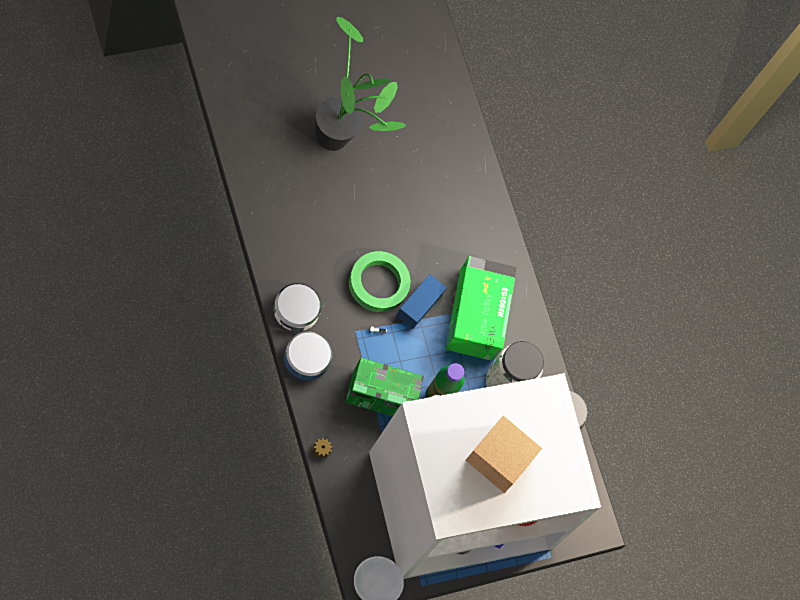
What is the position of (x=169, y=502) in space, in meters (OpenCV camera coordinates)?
(-0.508, 0.447, 4.609)

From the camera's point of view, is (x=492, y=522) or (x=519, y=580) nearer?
(x=492, y=522)

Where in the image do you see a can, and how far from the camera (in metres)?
(297, 307), 3.813 metres

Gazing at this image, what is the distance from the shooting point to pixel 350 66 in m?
4.045

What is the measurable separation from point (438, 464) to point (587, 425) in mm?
1442

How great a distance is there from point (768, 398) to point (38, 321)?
1.727m

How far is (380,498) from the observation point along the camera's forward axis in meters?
3.754

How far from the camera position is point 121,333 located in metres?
4.722

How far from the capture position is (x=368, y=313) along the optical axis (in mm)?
3875

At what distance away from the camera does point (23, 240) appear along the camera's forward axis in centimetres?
475.1

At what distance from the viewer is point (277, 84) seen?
4000 mm

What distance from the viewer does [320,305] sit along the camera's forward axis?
382.5cm

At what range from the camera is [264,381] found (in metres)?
4.750

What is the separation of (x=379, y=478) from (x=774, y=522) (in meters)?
1.475

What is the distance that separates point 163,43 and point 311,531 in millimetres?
1226

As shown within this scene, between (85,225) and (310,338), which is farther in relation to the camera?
(85,225)

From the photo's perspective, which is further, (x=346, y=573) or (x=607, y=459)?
(x=607, y=459)

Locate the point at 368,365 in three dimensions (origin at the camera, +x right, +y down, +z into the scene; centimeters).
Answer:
(-5.7, 11.8, 375.9)
